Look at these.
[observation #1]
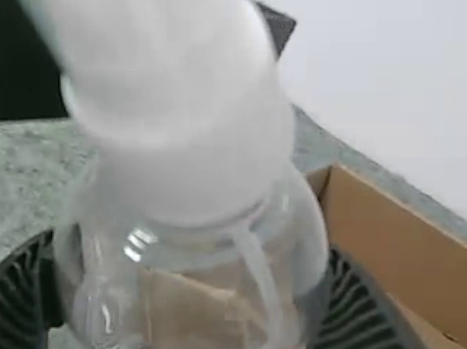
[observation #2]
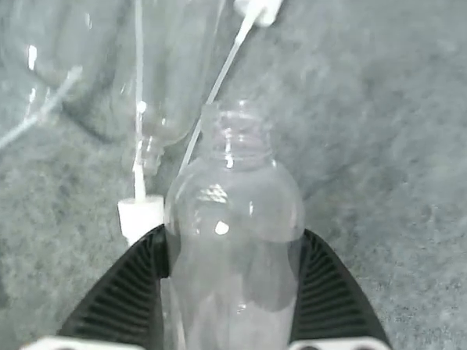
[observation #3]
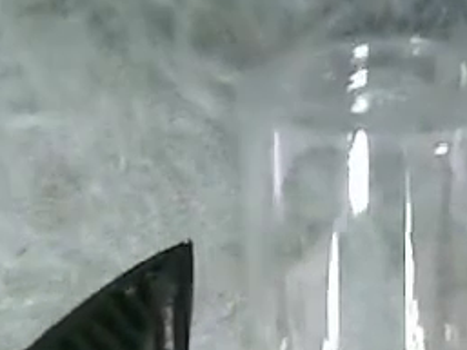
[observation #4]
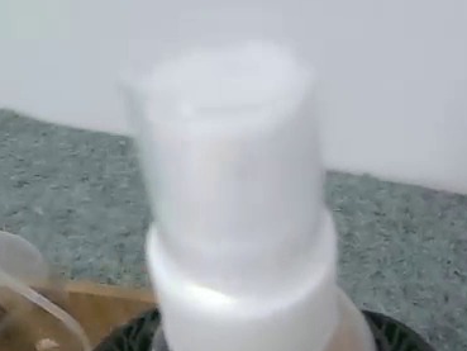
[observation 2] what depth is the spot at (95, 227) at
Looks like 7.9 in.

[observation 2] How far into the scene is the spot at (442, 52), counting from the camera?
Somewhere near 8.9 in.

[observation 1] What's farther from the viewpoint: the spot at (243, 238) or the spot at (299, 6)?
The spot at (299, 6) is more distant.

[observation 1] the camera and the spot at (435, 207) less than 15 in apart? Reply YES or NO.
NO

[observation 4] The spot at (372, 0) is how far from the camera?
Looks like 12.1 in.

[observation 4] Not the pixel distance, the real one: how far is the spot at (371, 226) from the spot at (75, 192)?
Around 7.8 in.

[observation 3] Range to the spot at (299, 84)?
I'd estimate 5.8 in.

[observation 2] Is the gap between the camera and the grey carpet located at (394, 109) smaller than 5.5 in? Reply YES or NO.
NO

